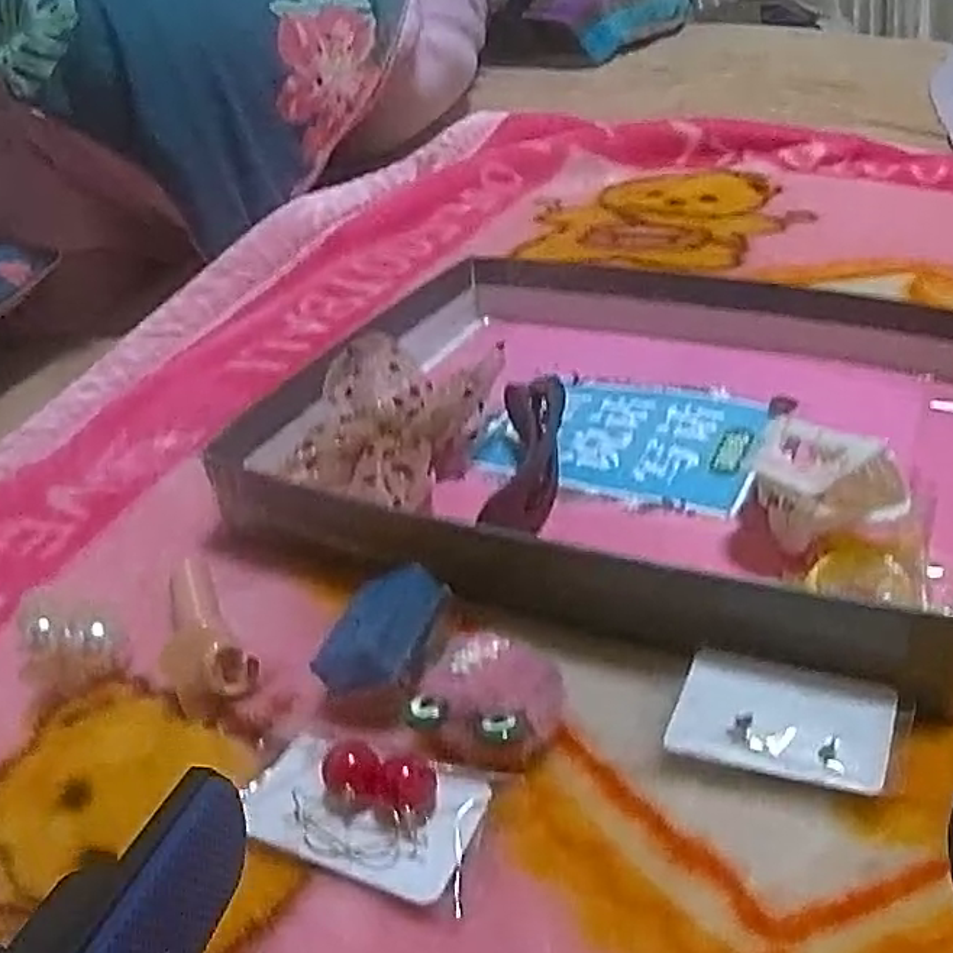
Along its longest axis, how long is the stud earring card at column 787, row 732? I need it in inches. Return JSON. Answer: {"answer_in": 2.6}
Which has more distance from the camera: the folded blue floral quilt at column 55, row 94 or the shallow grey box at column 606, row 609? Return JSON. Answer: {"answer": "folded blue floral quilt"}
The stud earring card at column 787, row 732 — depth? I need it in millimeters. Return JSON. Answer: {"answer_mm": 247}
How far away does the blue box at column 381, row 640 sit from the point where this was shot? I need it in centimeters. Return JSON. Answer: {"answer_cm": 26.5}
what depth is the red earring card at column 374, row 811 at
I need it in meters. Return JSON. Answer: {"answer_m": 0.229}
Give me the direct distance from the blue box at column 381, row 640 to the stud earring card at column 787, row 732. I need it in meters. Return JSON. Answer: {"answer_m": 0.124}
